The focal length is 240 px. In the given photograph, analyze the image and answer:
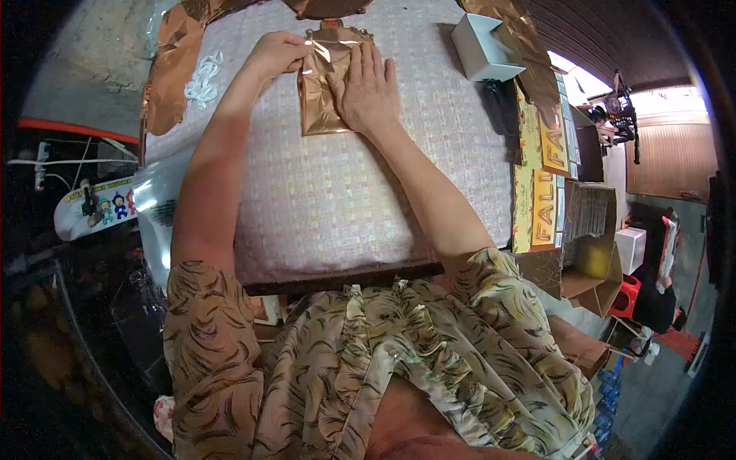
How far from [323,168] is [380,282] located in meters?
0.196

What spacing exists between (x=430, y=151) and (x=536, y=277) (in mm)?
788

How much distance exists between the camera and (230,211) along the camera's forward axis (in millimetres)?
244

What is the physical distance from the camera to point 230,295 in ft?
0.682

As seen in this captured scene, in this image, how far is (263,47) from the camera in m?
0.226

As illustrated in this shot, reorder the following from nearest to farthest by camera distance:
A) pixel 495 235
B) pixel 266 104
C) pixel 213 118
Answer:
pixel 213 118 < pixel 266 104 < pixel 495 235

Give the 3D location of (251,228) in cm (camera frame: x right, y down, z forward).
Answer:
(-17.9, -0.2, 35.0)

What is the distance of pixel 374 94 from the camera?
12.28 inches

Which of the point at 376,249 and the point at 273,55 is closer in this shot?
the point at 273,55

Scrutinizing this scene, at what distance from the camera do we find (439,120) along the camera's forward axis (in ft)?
1.155

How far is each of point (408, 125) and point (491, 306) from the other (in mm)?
294

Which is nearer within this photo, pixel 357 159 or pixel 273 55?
pixel 273 55

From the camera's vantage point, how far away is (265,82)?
9.87 inches

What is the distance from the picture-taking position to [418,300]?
278 millimetres

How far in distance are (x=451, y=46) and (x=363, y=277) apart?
18.17 inches

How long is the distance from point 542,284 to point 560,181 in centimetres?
55.8

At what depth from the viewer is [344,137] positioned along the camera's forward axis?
34.7cm

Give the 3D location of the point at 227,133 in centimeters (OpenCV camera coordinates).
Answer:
(-15.6, -11.0, 22.3)

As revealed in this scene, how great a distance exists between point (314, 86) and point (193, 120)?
22.9 cm

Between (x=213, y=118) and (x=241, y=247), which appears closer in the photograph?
(x=213, y=118)

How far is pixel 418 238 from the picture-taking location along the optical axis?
1.221ft

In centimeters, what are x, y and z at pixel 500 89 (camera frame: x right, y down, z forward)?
(26.5, -26.9, 33.9)

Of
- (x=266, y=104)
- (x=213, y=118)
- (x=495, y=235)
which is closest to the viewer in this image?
(x=213, y=118)
